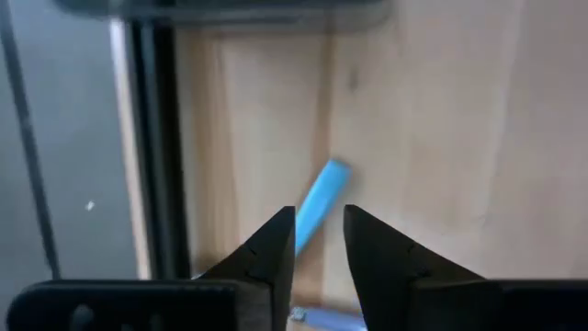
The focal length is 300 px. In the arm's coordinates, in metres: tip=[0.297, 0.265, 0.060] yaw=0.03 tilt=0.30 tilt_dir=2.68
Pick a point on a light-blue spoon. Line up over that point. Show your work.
Light-blue spoon: at (321, 188)
Spot straight below the gripper: (344, 179)
Offset right in the picture ≈ -0.013 m
Offset up in the picture ≈ -0.005 m
Picture right, in the arm's axes = (cos(yaw), sin(yaw)) = (cos(0.03), sin(0.03)) = (1.000, 0.030)
Picture up, in the arm's axes = (-sin(yaw), cos(yaw)) = (-0.030, 1.000)
Move = offset right · picture right + offset up · picture up = -0.013 · (1.000, 0.030) + (-0.005) · (-0.030, 1.000) = (-0.013, -0.005) m
New position = tip + move = (0.297, 0.265) + (-0.013, -0.005) = (0.284, 0.260) m
Distance to move = √((-0.013)² + (-0.005)²) = 0.014 m
Already lined up (within 0.02 m)? 0.014 < 0.02, so yes
